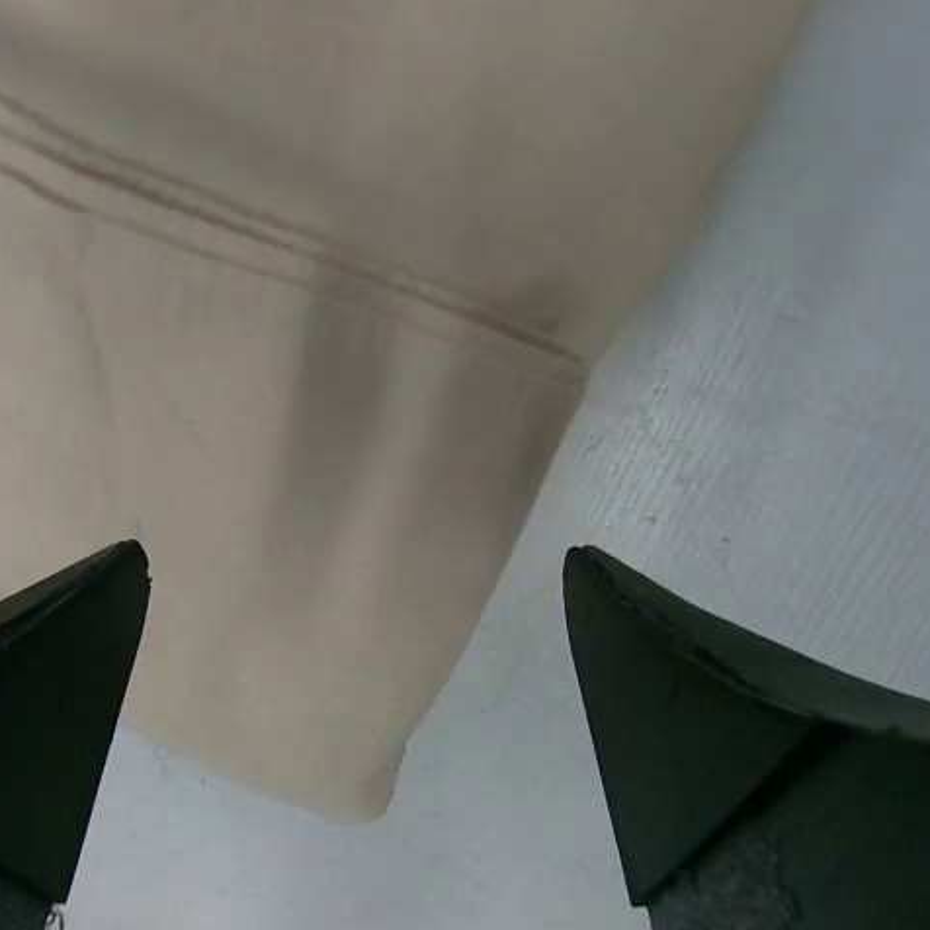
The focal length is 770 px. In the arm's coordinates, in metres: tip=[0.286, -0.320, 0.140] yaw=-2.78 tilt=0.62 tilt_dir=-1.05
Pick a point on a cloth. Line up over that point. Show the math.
Cloth: at (241, 282)
Spot straight below the gripper: (410, 436)
Offset right in the picture ≈ -0.056 m
Offset up in the picture ≈ 0.049 m
Picture right, in the arm's axes = (cos(yaw), sin(yaw)) = (cos(-2.78), sin(-2.78)) = (-0.935, -0.354)
Picture up, in the arm's axes = (-sin(yaw), cos(yaw)) = (0.354, -0.935)
Move = offset right * picture right + offset up * picture up = -0.056 * (-0.935, -0.354) + 0.049 * (0.354, -0.935) = (0.070, -0.026) m
New position = tip + move = (0.286, -0.320) + (0.070, -0.026) = (0.356, -0.346) m
Distance to move = sqrt(0.070^2 + (-0.026)^2) = 0.075 m
Already lined up (within 0.02 m)? 0.075 >= 0.02, so no
